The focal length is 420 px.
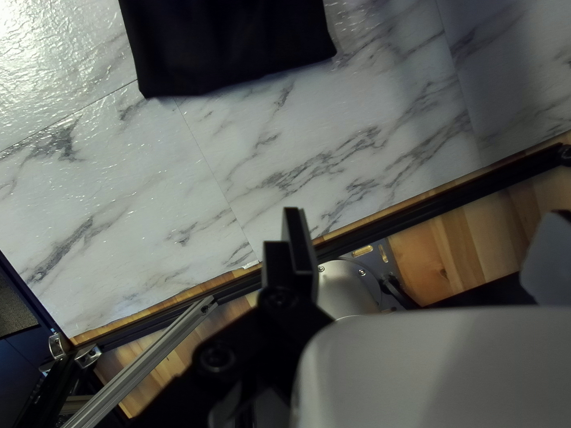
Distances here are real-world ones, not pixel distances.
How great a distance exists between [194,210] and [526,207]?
432 millimetres

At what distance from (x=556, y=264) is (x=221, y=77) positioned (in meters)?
0.39

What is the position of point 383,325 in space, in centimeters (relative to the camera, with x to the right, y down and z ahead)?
(1.8, 2.1, 7.9)

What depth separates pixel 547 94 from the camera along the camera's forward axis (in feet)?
1.71

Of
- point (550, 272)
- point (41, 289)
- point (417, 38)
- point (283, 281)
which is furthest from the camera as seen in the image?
point (41, 289)

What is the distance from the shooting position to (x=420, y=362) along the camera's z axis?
0.237ft

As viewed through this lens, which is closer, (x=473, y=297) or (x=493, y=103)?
(x=493, y=103)

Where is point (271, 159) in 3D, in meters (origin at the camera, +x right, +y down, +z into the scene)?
(-0.018, -0.067, 0.518)

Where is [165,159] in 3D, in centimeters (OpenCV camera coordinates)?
(-14.9, -6.7, 50.5)

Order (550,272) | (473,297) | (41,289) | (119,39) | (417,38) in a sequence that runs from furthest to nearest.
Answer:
1. (473,297)
2. (41,289)
3. (417,38)
4. (119,39)
5. (550,272)

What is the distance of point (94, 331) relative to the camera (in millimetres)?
584

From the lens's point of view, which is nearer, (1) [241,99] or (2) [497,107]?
(1) [241,99]

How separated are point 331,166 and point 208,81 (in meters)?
0.18

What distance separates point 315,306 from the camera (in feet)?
0.34

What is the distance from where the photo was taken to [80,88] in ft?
1.53

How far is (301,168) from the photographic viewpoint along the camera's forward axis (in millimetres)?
525

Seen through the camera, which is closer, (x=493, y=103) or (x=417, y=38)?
(x=417, y=38)

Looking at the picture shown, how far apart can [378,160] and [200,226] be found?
240mm

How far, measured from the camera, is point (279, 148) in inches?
20.23

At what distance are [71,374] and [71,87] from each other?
384mm

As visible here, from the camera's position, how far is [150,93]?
465 millimetres

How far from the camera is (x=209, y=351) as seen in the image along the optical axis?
9.3cm

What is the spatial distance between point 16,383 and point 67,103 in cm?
69.3
